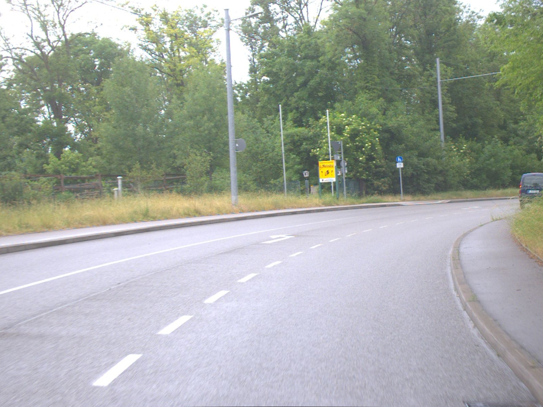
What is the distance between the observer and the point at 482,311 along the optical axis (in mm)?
12857

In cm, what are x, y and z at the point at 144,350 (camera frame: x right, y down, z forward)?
(-113, 130, 1034)

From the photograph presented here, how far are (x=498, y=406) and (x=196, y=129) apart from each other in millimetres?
51108

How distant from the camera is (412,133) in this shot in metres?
79.0

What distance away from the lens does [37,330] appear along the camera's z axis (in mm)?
11533

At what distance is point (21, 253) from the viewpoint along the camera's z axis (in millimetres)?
23362

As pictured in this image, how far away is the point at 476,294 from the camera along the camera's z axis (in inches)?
573

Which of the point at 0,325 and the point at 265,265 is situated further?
the point at 265,265

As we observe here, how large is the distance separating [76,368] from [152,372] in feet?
2.04

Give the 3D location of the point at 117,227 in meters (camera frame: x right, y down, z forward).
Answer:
(-4.35, 0.68, 32.78)

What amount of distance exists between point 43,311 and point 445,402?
6177mm

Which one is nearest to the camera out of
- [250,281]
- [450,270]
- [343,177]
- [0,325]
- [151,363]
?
[151,363]

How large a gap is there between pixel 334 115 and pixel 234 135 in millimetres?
14330

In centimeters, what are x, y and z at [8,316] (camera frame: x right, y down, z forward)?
(-283, 121, 1255)

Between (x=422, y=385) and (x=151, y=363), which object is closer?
(x=422, y=385)

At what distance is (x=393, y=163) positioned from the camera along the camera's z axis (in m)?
76.9

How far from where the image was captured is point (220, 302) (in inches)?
574

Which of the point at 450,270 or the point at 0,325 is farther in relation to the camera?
the point at 450,270

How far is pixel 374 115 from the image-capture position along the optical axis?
3008 inches

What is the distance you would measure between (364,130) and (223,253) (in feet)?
176

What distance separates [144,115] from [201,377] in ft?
159

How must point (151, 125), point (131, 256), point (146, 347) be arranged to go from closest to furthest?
point (146, 347) < point (131, 256) < point (151, 125)

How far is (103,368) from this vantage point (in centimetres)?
943
